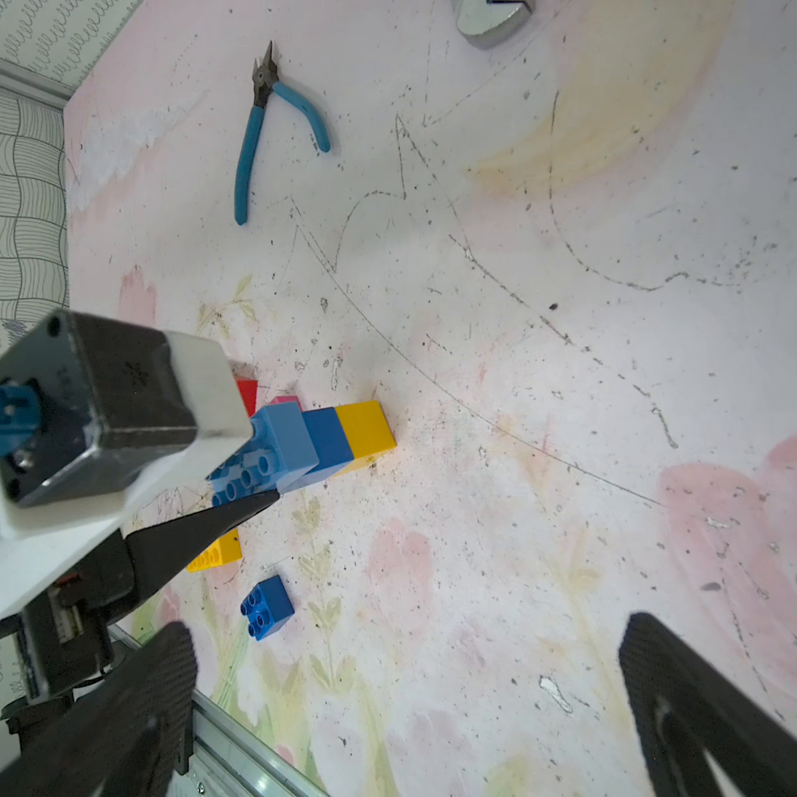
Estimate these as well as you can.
To bring the tool in line with the blue-handled pliers, nudge it left.
For the fingertips to be even with the yellow brick @ column 366, row 427, the arm must advance 0.17 metres.
To point right at the blue-handled pliers, the image-frame shift for the gripper is up.
To be level with the blue-handled pliers, the gripper must still advance 0.34 metres.
To grasp the yellow brick @ column 366, row 427, the jaws have to slide left.
